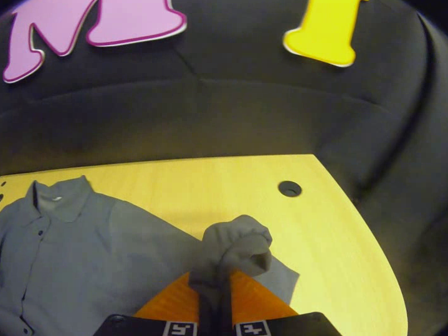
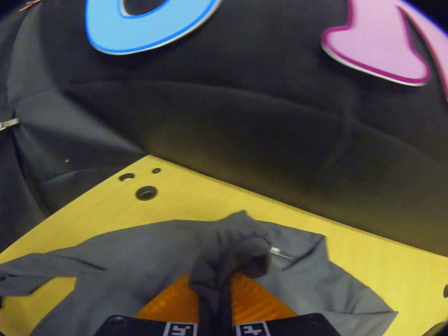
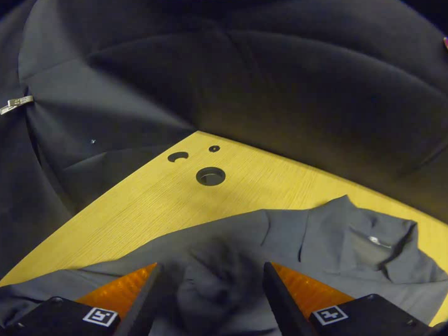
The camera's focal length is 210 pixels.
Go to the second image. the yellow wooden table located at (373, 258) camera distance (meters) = 0.288
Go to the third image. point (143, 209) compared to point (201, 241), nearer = point (201, 241)
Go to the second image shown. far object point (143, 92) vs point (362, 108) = point (143, 92)
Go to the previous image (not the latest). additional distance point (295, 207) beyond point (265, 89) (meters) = 0.183
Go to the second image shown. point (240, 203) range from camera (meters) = 0.436
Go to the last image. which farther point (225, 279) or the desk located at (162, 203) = desk located at (162, 203)
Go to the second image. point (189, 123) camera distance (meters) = 0.362
